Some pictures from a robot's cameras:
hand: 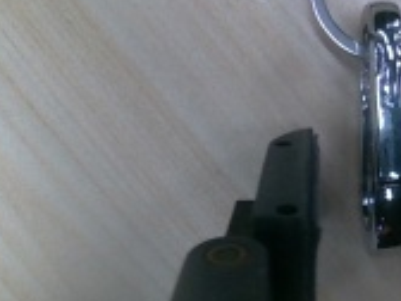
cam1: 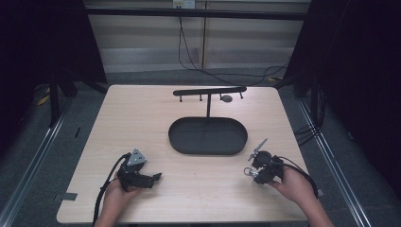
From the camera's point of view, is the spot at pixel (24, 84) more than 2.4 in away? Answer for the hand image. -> yes
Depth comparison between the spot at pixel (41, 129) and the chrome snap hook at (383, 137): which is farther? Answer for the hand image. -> the spot at pixel (41, 129)
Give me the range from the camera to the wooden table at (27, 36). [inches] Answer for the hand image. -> approx. 4.7 in
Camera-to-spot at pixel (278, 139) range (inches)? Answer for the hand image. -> approx. 4.2 in
